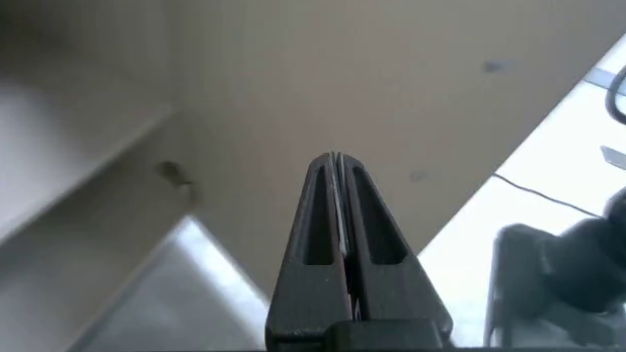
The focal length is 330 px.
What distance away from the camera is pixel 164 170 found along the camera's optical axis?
587mm

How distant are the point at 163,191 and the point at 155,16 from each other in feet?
1.117

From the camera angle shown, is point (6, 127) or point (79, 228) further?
point (79, 228)

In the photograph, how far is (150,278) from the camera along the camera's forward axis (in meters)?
0.695

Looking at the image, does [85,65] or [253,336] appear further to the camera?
[253,336]

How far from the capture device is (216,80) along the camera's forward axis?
1.341 ft

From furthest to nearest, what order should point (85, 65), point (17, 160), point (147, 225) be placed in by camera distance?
point (147, 225) → point (85, 65) → point (17, 160)

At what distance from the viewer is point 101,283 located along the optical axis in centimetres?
54.8

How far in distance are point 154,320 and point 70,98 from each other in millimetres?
446

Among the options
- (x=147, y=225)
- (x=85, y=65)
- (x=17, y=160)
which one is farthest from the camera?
(x=147, y=225)

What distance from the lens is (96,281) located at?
54.7 centimetres

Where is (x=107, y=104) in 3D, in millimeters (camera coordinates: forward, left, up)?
(448, 281, 98)

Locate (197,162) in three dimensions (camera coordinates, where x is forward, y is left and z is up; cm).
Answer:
(52.9, 18.7, 2.2)

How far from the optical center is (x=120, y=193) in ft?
2.167

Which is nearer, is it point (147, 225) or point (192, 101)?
point (192, 101)

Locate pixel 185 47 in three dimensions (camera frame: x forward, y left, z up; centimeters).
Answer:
(40.2, 15.5, 15.8)

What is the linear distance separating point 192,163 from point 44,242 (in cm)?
30.8

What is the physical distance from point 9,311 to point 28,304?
0.073 ft

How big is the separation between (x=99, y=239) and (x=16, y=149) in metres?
0.270

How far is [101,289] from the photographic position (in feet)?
1.779

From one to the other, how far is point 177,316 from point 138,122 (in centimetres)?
42.5

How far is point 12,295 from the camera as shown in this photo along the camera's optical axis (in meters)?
0.501

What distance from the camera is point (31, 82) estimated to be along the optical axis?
0.443 m
